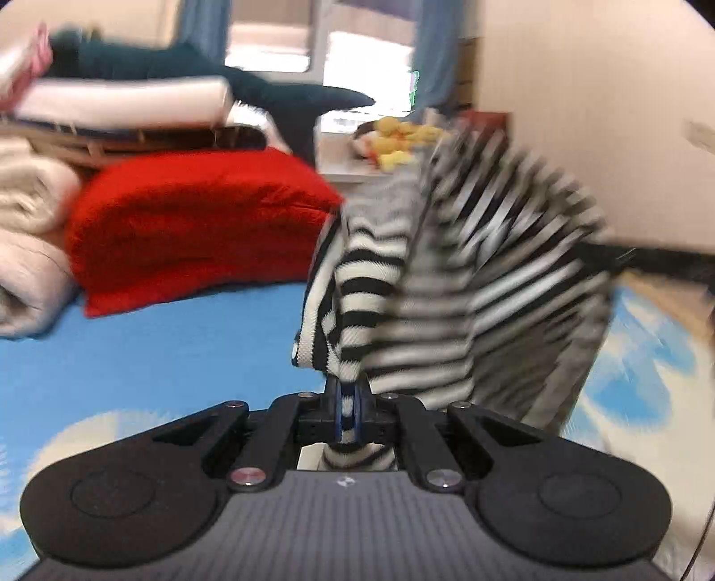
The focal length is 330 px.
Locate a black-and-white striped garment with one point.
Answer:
[447,291]

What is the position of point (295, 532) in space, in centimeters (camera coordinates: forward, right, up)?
(4.5, -0.9, -3.9)

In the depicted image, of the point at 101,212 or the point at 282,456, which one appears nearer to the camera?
the point at 282,456

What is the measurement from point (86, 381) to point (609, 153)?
1765mm

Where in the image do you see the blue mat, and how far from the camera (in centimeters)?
[157, 358], 41.9 centimeters

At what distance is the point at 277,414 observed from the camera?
3.48 inches

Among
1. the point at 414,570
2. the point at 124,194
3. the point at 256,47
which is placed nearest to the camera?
the point at 414,570

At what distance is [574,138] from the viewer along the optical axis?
1.116m

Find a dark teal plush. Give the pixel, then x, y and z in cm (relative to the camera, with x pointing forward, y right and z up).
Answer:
(268,90), at (70.3, -20.7, 52.3)

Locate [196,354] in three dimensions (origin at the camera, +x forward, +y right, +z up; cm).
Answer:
(43.9, -22.2, -8.1)

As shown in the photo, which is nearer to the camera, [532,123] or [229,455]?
[229,455]

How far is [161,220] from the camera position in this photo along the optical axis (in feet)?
1.649

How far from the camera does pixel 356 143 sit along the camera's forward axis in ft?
5.203

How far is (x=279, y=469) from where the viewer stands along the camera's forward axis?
6.4 centimetres

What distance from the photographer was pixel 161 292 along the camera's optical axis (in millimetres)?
550

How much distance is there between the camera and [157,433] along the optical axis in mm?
70

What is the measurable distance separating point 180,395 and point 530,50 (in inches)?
75.31

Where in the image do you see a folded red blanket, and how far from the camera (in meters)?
[192, 224], 0.530 meters

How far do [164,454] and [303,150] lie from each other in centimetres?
87.5

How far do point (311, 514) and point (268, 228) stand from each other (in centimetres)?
58.5

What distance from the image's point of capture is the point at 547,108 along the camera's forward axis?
3.868ft
